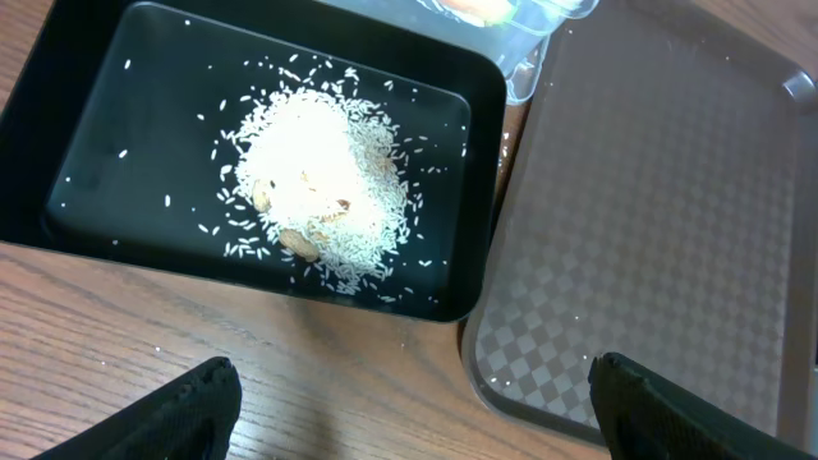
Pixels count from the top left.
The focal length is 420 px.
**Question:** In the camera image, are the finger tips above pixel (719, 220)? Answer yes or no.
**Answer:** No.

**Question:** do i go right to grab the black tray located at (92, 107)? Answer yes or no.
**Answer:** No.

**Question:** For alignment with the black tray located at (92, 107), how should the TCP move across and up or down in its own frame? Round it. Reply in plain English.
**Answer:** The sideways and vertical offset from the gripper's axis to the black tray located at (92, 107) is 20 centimeters left and 3 centimeters up.

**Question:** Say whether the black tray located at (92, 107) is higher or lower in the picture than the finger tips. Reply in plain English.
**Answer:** The black tray located at (92, 107) is higher in the picture.

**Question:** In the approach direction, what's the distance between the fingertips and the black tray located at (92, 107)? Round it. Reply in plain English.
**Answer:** Moving straight along its axis, the tool tip reaches the level of the black tray located at (92, 107) after 19 centimeters.

